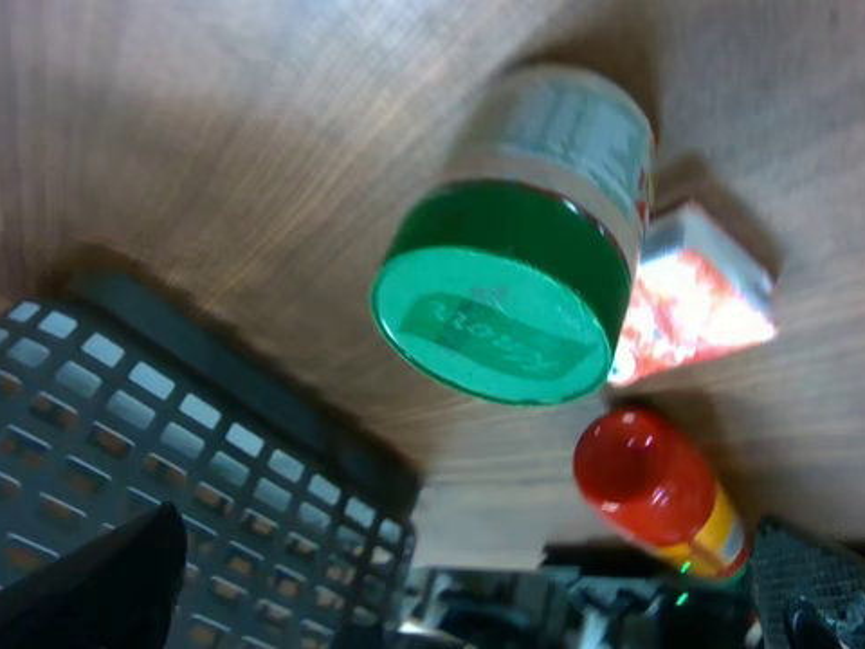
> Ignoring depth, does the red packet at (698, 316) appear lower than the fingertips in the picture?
No.
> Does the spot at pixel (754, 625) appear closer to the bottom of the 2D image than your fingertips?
Yes.
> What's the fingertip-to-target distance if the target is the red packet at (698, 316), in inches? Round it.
Close to 6 inches.
